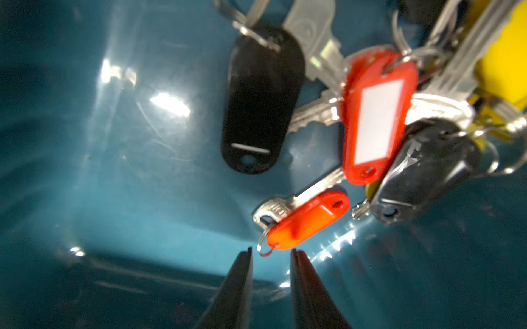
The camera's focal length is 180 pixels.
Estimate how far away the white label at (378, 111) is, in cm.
6.2
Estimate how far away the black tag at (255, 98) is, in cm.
5.7
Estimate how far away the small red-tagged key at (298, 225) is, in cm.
9.1
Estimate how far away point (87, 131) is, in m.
0.062
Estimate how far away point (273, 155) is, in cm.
7.1
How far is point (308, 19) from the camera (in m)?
0.049
